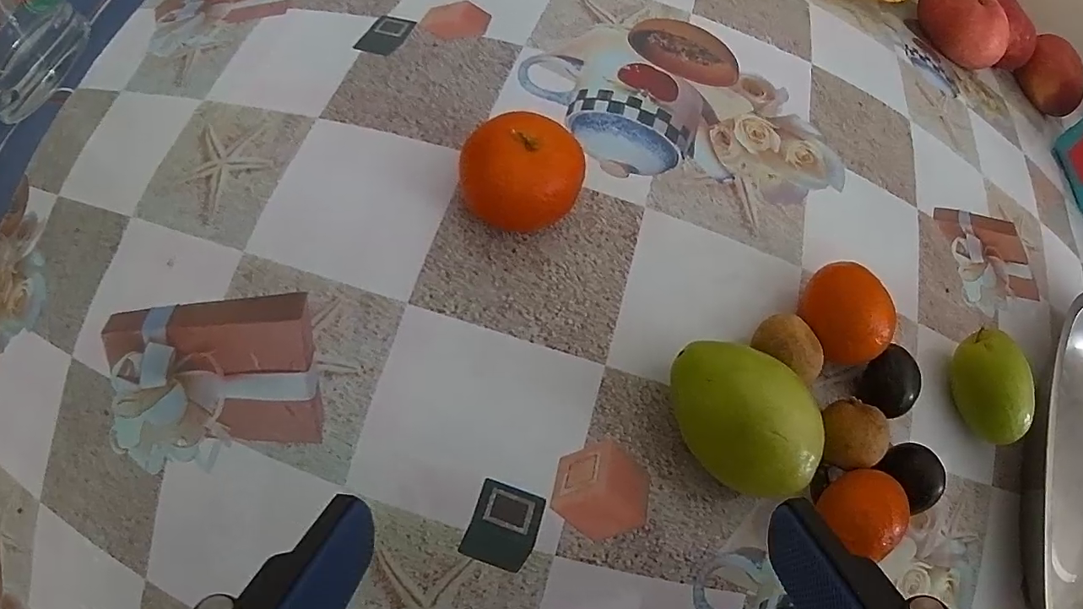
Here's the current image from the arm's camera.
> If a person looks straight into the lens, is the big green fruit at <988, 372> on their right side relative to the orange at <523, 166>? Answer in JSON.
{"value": "no"}
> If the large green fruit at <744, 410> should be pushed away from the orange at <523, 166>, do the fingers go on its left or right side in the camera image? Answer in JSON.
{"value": "left"}
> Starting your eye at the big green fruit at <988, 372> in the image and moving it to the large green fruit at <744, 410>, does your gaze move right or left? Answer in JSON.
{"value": "left"}
